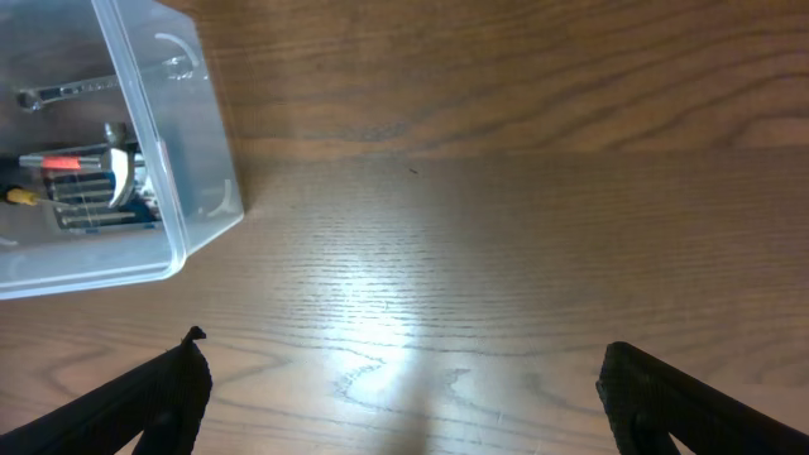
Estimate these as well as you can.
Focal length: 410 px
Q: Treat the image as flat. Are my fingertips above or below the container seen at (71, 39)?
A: In the image, the fingertips are below the container seen at (71, 39).
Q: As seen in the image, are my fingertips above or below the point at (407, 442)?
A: In the image, the fingertips are above the point at (407, 442).
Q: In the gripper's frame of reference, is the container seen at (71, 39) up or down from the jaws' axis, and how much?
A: Go 72 millimetres up.
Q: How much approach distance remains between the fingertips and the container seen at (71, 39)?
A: That'd be 285 millimetres.
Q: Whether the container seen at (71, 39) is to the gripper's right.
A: No.
